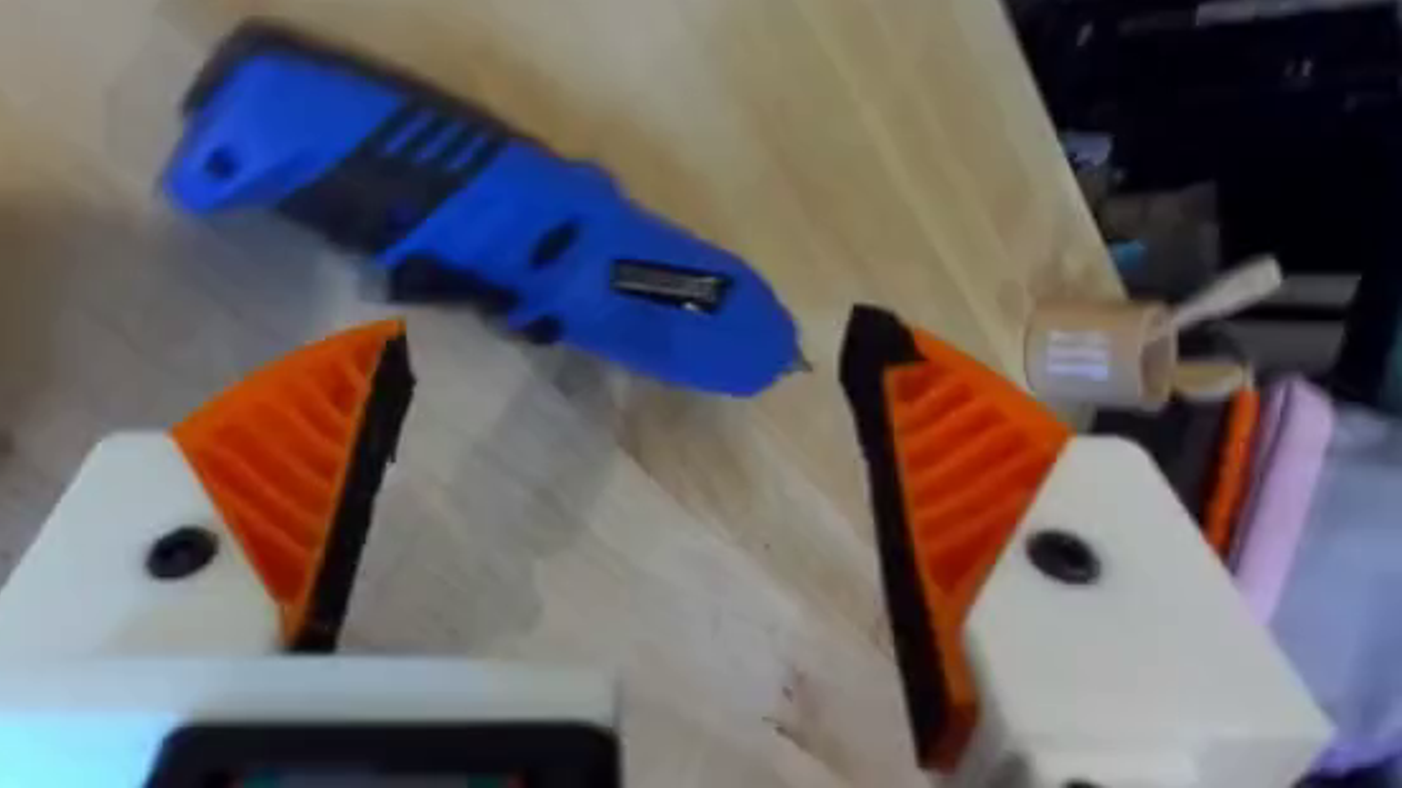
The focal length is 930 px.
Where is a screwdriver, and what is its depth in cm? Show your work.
Position in the image: (476, 217)
Opposite edges: (465, 300), (530, 140)
Size in pixels = sqrt((530 - 465)^2 + (300 - 140)^2) = 173 px
Physical size: about 4.6 cm
Distance from the camera = focal length * physical size / size in pixels = 930 * 4.6 / 173 = 24.7 cm
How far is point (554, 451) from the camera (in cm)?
29.7
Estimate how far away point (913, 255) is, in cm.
43.2
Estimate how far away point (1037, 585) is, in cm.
11.6
